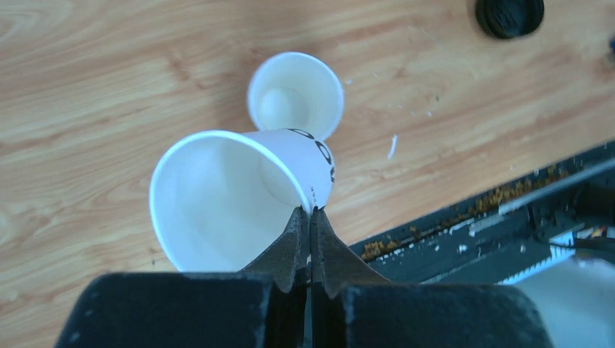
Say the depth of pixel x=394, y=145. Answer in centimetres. 43.6 cm, roughly.
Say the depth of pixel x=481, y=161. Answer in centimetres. 46.7 cm, roughly.
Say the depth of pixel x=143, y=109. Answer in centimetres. 36.5 cm, roughly.
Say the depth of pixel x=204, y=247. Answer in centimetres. 16.9 cm, roughly.
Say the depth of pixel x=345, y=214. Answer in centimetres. 43.0 cm, roughly.
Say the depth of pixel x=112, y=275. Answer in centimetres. 3.4 cm, roughly.
